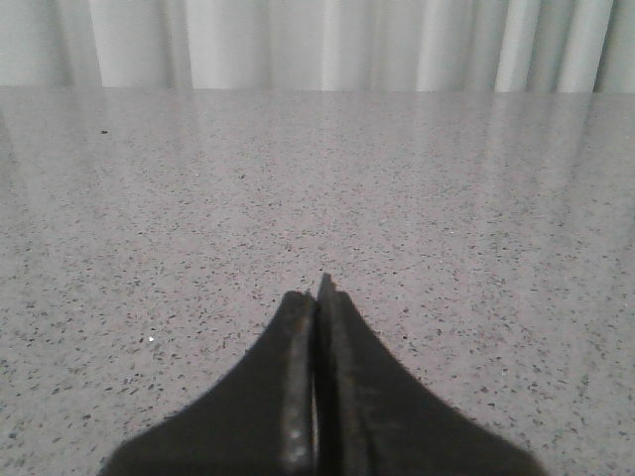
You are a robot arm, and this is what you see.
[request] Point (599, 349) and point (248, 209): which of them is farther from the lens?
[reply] point (248, 209)
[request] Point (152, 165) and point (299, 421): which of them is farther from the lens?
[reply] point (152, 165)
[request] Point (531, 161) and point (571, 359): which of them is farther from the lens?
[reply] point (531, 161)
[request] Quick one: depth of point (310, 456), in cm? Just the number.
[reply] 6.0
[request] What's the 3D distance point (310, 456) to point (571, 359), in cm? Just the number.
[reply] 18.8
